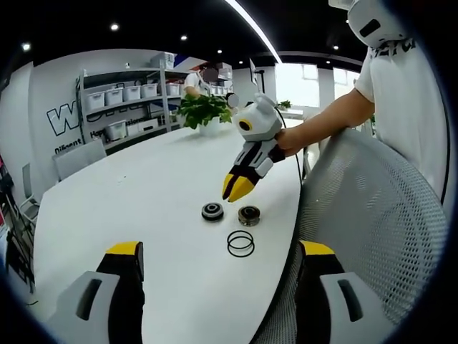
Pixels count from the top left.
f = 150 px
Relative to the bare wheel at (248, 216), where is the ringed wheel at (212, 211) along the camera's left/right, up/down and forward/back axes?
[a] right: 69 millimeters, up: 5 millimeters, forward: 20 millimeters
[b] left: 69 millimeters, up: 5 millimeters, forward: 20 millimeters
b
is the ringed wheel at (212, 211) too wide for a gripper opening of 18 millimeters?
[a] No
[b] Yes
b
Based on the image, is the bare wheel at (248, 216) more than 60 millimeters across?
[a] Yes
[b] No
b
